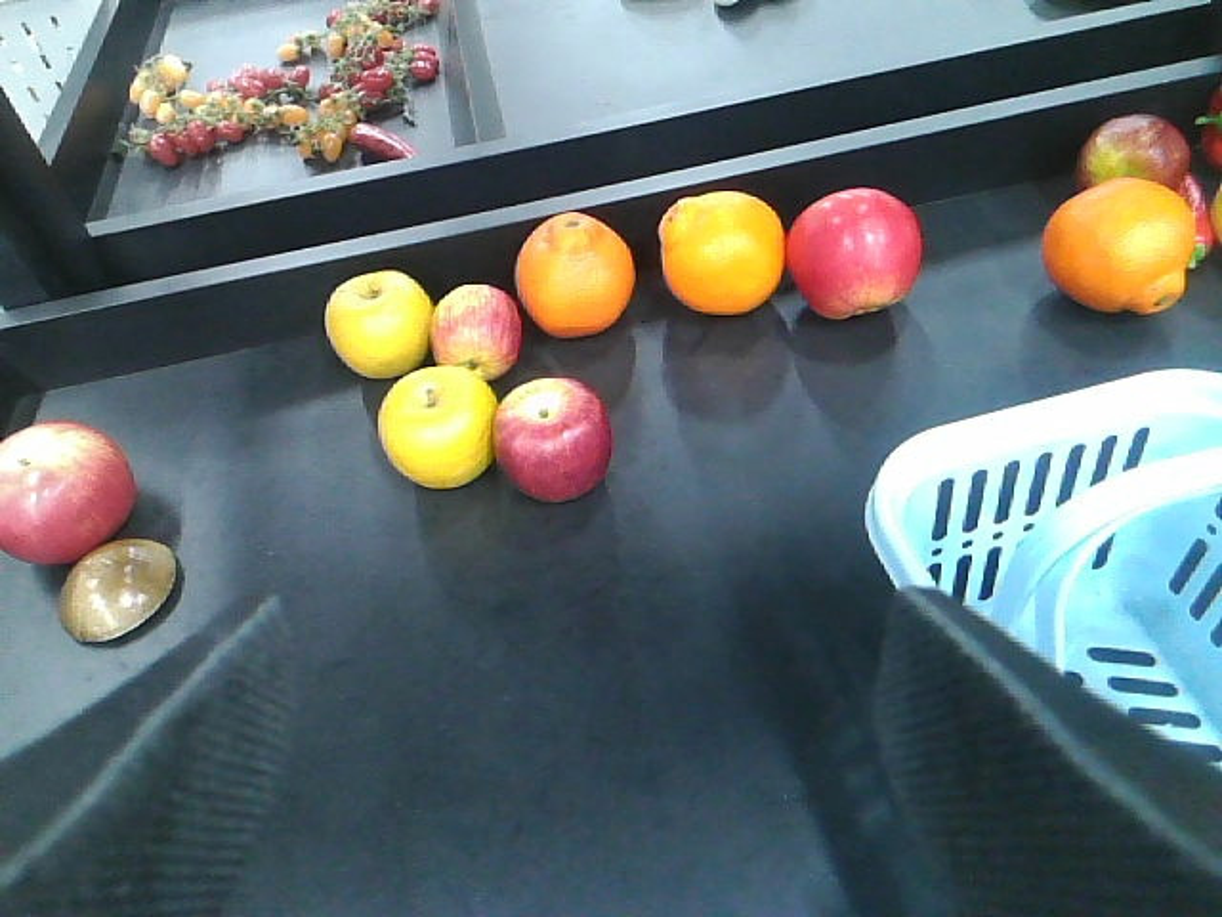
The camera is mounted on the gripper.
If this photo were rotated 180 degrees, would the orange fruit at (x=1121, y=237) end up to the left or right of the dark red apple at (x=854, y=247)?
left
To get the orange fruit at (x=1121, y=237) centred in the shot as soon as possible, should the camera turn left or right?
right
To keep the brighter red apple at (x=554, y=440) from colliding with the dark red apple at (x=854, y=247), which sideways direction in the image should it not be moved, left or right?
right
